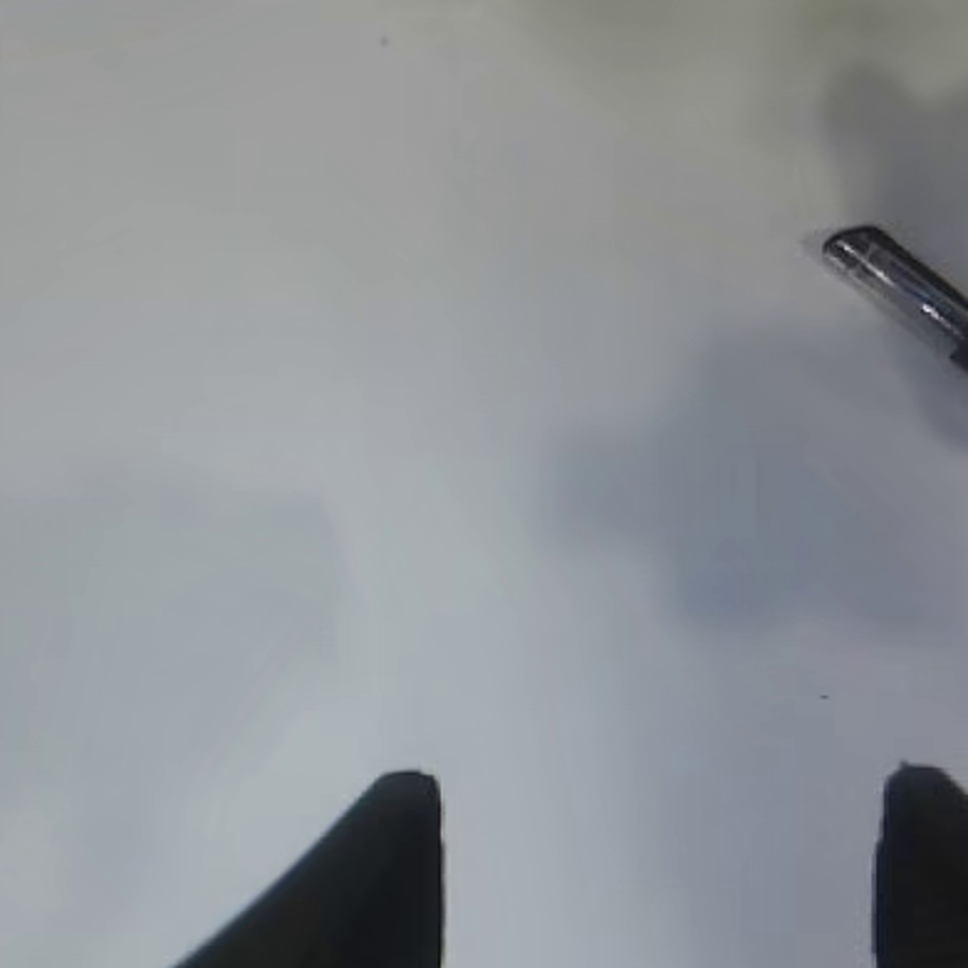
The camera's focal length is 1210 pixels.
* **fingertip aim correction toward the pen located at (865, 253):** right 4.9 centimetres / up 3.3 centimetres
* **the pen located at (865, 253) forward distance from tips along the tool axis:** 18.4 centimetres
